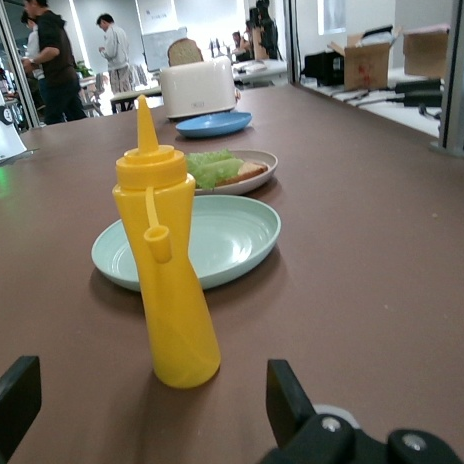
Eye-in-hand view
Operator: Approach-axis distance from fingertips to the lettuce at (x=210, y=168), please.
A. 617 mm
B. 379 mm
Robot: B.
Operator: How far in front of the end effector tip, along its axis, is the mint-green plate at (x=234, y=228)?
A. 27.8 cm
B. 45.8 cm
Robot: A.
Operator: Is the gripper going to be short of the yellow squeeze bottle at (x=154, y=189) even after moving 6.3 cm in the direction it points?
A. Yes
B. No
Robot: B.
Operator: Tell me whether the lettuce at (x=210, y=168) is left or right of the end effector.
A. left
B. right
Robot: B.
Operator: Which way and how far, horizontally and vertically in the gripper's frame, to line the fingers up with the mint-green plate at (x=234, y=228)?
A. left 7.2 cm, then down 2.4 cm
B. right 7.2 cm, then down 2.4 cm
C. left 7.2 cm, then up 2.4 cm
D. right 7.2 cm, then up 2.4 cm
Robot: D.
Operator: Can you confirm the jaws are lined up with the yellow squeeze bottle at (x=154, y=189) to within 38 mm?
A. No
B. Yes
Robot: A.
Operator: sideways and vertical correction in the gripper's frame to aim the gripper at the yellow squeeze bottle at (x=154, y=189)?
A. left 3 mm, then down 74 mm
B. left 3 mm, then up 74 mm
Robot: B.
